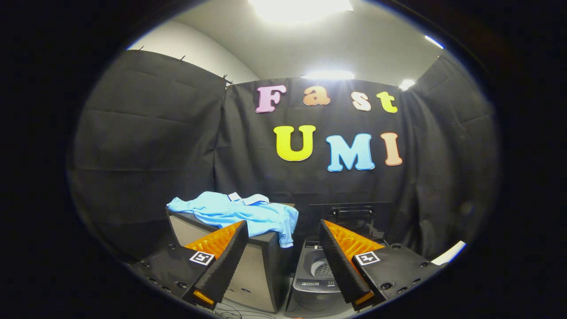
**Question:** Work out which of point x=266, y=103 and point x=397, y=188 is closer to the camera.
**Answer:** Point x=397, y=188.

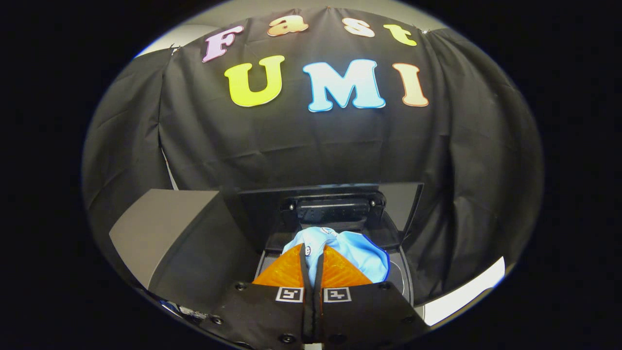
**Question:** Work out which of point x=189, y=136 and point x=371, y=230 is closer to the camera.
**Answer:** Point x=371, y=230.

